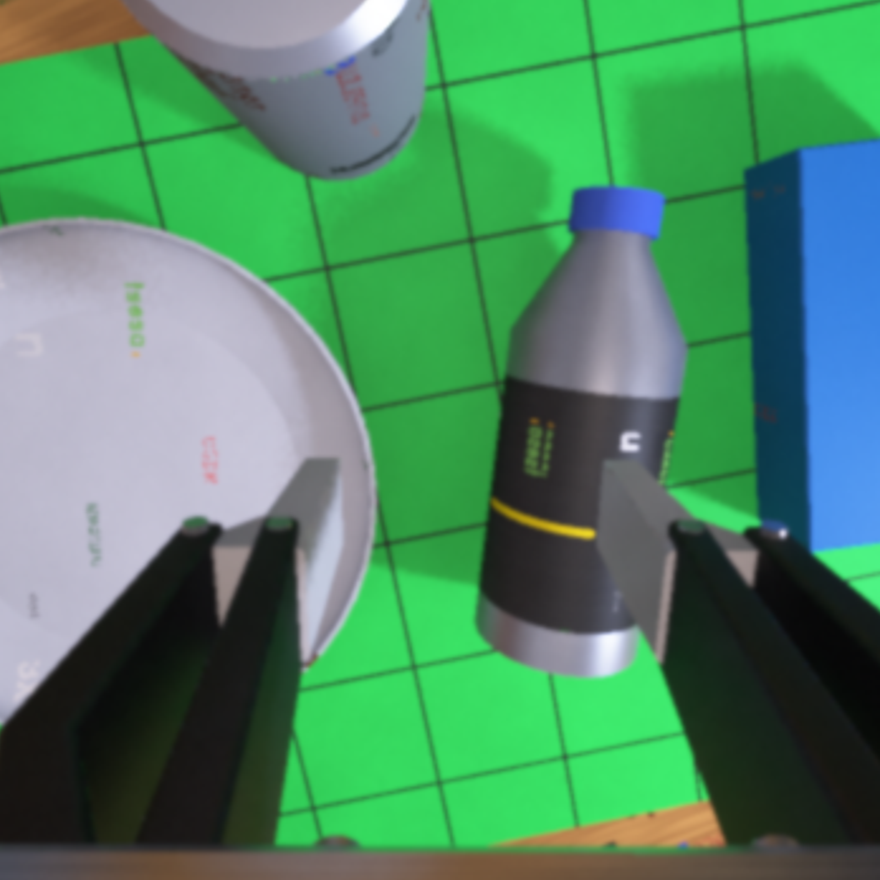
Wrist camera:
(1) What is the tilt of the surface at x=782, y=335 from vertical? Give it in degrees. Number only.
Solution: 0
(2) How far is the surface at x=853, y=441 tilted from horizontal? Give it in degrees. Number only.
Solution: 0
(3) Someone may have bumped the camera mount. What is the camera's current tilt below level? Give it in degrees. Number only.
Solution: 77
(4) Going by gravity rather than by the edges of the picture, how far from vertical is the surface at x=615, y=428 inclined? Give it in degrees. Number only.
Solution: 87
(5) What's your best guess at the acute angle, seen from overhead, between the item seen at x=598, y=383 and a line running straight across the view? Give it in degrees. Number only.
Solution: 84
